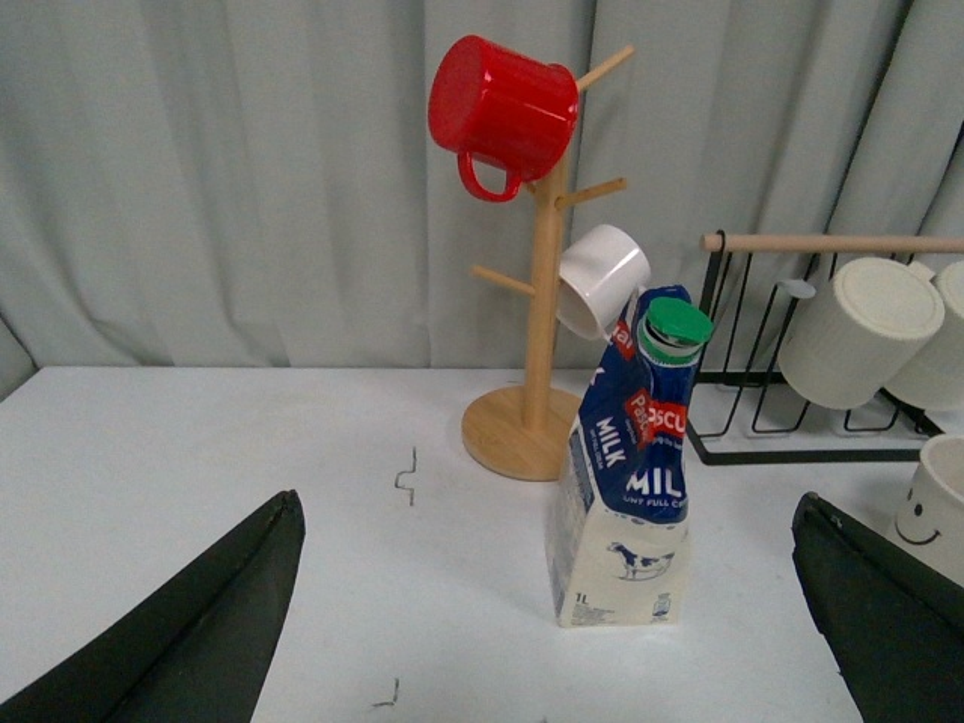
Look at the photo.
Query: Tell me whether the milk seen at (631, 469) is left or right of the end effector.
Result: Right
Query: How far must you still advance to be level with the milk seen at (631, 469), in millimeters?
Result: 154 mm
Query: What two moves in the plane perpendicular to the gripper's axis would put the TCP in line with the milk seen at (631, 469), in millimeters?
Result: 65 mm right / 120 mm down
